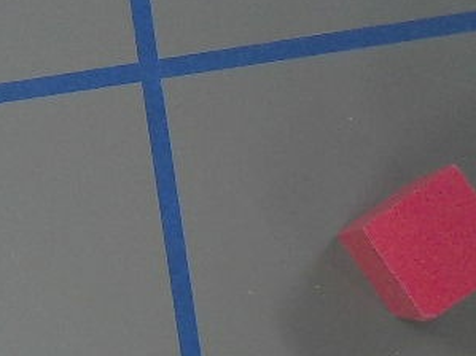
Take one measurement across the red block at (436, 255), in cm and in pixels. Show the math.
Actual size ≈ 5.1 cm
Edge pixels: (394, 196), (465, 296)
Size in the image = sqrt((465 - 394)^2 + (296 - 196)^2) = 123 px
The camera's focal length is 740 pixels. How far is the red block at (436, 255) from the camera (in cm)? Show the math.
Depth = focal length * actual size / size in the image = 740 * 5.1 / 123 = 30.7 cm
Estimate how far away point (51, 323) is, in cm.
36.9
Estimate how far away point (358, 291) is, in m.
0.364
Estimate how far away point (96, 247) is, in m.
0.369
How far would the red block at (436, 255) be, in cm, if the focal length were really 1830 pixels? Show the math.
Depth = focal length * actual size / size in the image = 1830 * 5.1 / 123 = 75.9 cm
